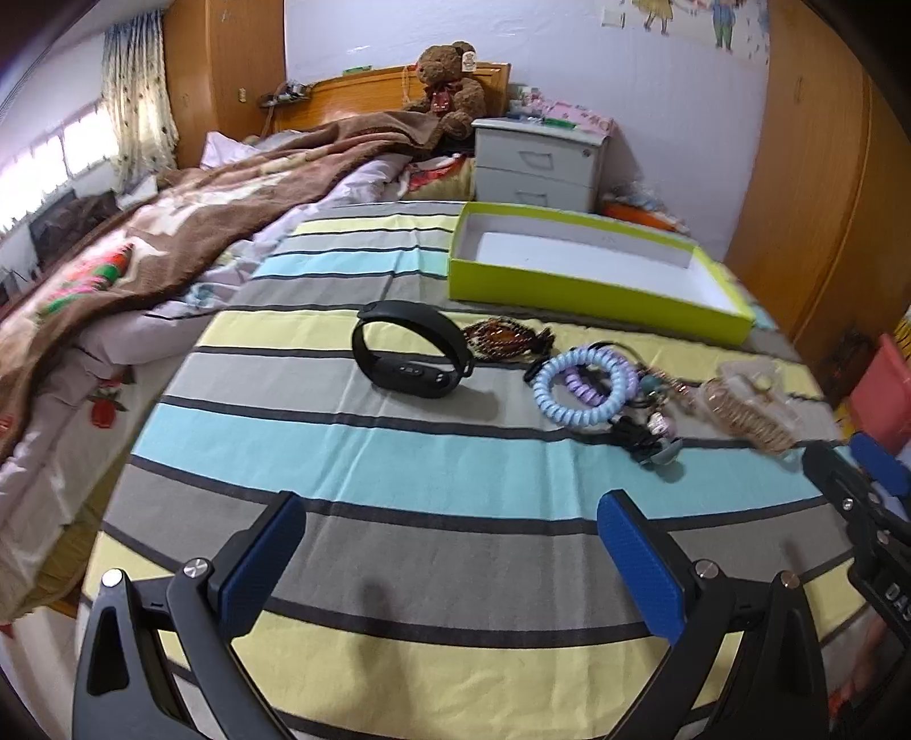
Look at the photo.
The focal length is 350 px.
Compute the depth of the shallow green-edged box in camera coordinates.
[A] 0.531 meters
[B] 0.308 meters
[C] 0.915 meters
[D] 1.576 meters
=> B
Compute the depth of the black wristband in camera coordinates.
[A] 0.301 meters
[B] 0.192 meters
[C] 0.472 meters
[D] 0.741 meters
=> B
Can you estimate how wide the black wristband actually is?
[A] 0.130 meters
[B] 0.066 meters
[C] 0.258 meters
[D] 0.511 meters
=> B
